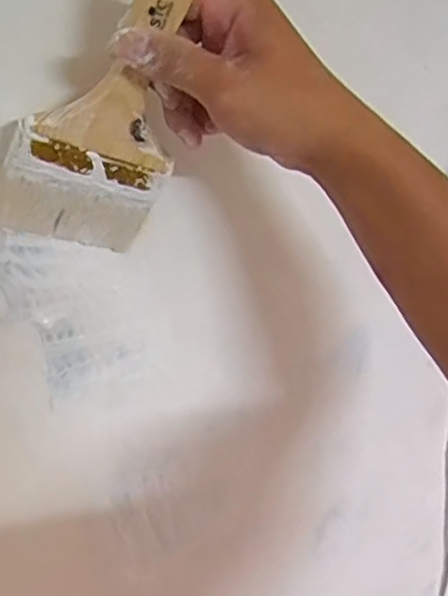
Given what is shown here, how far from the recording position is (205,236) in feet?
1.512

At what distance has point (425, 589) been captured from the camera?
33.29 inches

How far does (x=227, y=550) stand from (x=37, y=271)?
33.8 centimetres

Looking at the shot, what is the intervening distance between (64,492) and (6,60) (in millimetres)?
301

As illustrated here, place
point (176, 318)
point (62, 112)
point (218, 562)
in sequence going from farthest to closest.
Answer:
point (218, 562) > point (176, 318) > point (62, 112)

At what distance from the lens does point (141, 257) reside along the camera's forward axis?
43.4cm

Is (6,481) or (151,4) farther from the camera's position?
(6,481)

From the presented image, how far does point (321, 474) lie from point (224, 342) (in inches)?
8.18

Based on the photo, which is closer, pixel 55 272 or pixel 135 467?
pixel 55 272

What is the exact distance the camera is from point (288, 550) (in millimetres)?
657

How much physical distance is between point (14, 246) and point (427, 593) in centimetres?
71.9

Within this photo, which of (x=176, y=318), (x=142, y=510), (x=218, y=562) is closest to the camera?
(x=176, y=318)

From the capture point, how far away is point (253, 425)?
56.1cm

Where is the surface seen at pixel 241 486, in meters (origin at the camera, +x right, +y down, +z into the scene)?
(0.016, 0.167, 0.584)

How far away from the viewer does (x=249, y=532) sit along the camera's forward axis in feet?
2.014

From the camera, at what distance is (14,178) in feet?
1.178

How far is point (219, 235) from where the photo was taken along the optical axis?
1.537ft

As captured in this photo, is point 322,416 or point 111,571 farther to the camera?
point 322,416

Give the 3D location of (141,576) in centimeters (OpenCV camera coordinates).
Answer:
(-6.9, 23.2, 54.9)

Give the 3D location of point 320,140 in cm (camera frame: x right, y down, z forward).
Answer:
(5.0, -8.2, 33.8)

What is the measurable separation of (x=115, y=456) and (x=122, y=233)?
181mm

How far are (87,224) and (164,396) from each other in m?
0.161

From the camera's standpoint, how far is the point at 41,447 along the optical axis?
45.5cm
